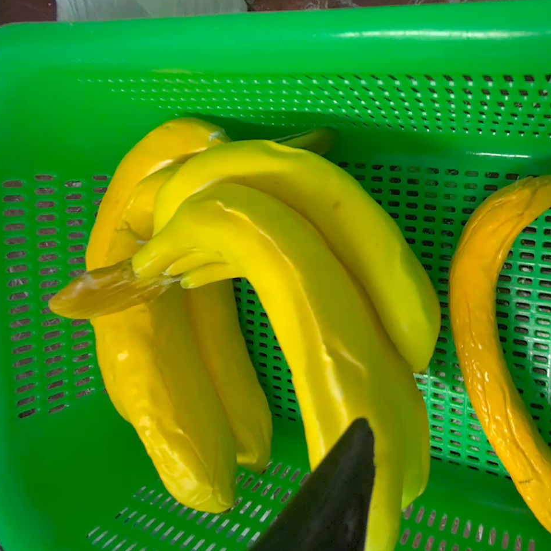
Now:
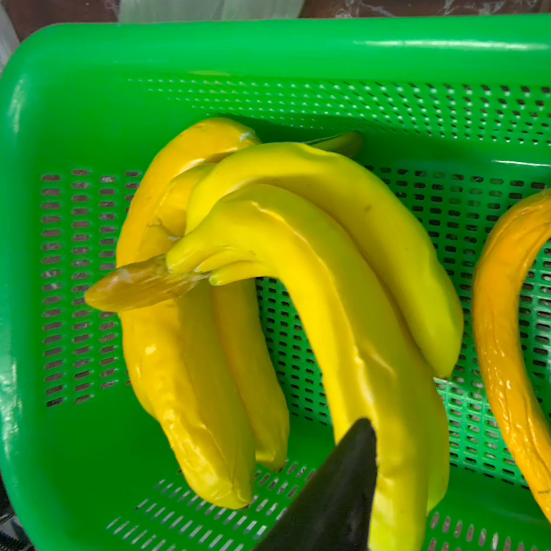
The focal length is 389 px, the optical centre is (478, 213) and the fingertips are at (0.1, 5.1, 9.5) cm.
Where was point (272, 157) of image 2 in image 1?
[238, 155]
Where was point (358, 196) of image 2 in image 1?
[327, 193]
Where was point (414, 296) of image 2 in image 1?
[387, 292]
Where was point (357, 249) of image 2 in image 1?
[327, 247]
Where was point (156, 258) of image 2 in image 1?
[122, 263]
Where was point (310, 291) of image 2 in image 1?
[277, 291]
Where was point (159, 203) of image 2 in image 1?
[126, 206]
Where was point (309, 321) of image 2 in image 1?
[276, 321]
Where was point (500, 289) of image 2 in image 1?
[475, 282]
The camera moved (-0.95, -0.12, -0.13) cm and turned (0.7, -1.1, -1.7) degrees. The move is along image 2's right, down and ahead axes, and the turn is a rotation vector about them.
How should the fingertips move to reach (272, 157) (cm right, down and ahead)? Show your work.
Same point in image 1: (238, 155)
Lens distortion: small
Without the rotation = (238, 155) rotated by (-0.7, 1.1, 1.7) degrees = (250, 154)
Parallax in x = 250 - 272 = -22 px
Pixels from centre = 250 - 478 = -228 px
Depth = (focal length * move right - pixels from centre * move ahead) / parallax = (389 * (-0.95) - (-228) * (-0.13)) / (-22) = (-369.55 - 29.64) / (-22) = -399.19 / (-22) = 18.1 cm
Right of the camera ~ -9.5 cm
Down from the camera ~ -2.4 cm
Offset = (right, down, depth) - fingertips = (-9.5, -2.4, 18.1) - (0.1, 5.1, 9.5) = (-9.6, -7.5, 8.6) cm
Between the fingers? no
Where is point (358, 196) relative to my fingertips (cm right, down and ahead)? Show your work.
Same point in image 1: (327, 193)
Lens distortion: small
Without the rotation = (327, 193) rotated by (-0.7, 1.1, 1.7) degrees = (336, 194)
Parallax in x = 336 - 358 = -22 px
Pixels from centre = 336 - 478 = -142 px
Depth = (focal length * move right - pixels from centre * move ahead) / parallax = (389 * (-0.95) - (-142) * (-0.13)) / (-22) = (-369.55 - 18.46) / (-22) = -388.01 / (-22) = 17.6 cm
Right of the camera = (x - centre x) * depth / focal length = (358 - 478) * 17.6 / 389 = -5.4 cm
Down from the camera = (y - centre y) * depth / focal length = (196 - 213) * 17.6 / 389 = -0.8 cm
Offset = (right, down, depth) - fingertips = (-5.4, -0.8, 17.6) - (0.1, 5.1, 9.5) = (-5.5, -5.9, 8.1) cm
Between the fingers? no
